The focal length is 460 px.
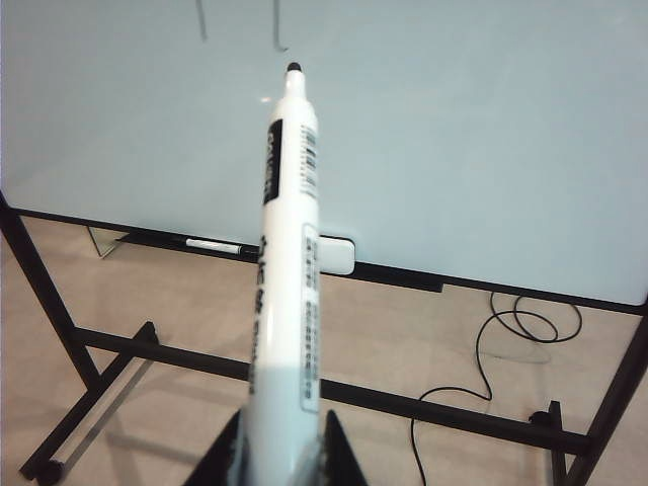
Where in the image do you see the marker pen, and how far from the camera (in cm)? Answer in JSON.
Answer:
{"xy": [286, 274], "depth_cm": 10.5}

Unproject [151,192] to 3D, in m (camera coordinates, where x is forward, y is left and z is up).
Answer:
(0.821, 0.317, 0.087)

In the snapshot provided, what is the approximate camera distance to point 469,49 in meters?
0.53

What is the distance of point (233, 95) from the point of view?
0.66 meters

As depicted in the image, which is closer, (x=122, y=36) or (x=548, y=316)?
(x=122, y=36)

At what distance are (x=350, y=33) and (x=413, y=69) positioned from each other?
88mm

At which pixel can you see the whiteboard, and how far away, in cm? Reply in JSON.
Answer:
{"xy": [486, 133], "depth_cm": 58.2}

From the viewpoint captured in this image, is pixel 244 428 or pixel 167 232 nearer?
pixel 244 428

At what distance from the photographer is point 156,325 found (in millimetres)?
1653

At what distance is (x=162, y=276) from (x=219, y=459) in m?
1.92

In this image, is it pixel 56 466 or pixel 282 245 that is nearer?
pixel 282 245

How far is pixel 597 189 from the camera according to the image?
582 mm

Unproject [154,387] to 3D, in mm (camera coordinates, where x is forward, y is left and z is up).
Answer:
(1419, 538, -447)

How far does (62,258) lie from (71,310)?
0.39 metres

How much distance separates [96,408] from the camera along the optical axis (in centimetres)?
136.4

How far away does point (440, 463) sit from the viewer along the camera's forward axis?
3.858ft

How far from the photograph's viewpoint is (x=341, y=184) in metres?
0.69

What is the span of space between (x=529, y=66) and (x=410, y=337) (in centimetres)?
113.5

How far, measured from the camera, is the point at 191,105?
2.267 ft
